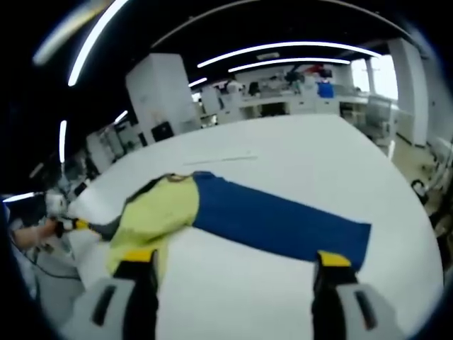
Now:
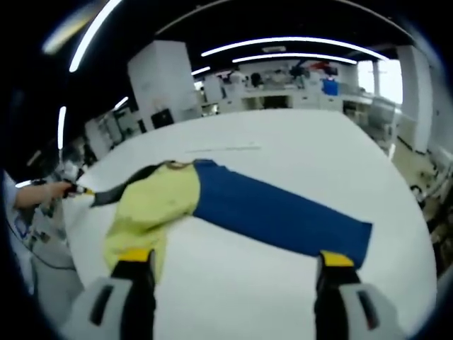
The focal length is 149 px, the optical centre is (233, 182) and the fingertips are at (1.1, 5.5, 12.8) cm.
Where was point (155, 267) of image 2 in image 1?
[158, 270]
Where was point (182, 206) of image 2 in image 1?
[182, 217]
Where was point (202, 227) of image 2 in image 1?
[202, 237]
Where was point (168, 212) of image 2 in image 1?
[169, 223]
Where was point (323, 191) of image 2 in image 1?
[320, 196]
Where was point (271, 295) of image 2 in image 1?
[269, 300]
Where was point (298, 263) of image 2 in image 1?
[296, 268]
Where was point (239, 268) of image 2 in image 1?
[239, 275]
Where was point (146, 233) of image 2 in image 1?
[148, 243]
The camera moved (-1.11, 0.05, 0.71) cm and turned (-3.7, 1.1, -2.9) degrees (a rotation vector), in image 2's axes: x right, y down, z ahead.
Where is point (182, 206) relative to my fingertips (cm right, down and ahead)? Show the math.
In image 1: (182, 217)
Lens distortion: small
With the camera's turn undone = (182, 217) rotated by (3.7, -1.1, 2.9) degrees = (178, 205)
Shift in x = 178 - 182 = -4 px, too small to triangulate
Estimated depth: about 27.3 cm
Right of the camera: about -9.7 cm
Down from the camera: about 4.6 cm
From the fingertips = (right, down, depth) - fingertips = (-9.7, 4.6, 27.3) - (1.1, 5.5, 12.8) = (-10.8, -0.9, 14.5) cm
If I closed now, would that point be between the fingertips? no
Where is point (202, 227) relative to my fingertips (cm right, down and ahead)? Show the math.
In image 1: (202, 237)
Lens distortion: small
With the camera's turn undone = (202, 237) rotated by (3.7, -1.1, 2.9) degrees = (197, 225)
Shift in x = 197 - 202 = -5 px, too small to triangulate
Estimated depth: about 24.7 cm
Right of the camera: about -5.3 cm
Down from the camera: about 7.8 cm
From the fingertips = (right, down, depth) - fingertips = (-5.3, 7.8, 24.7) - (1.1, 5.5, 12.8) = (-6.4, 2.3, 11.9) cm
If I closed now, would that point be between the fingertips? no
